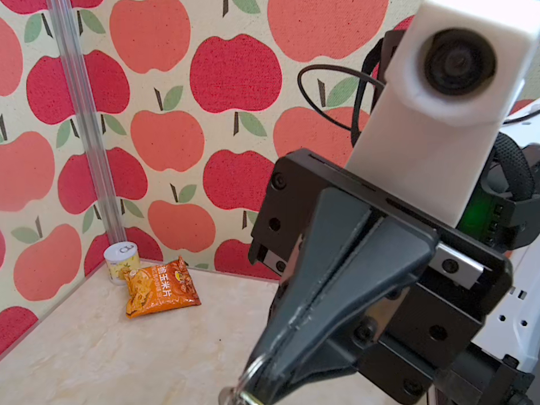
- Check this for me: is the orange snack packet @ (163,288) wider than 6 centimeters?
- Yes.
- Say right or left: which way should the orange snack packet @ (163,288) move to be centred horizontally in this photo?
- Right.
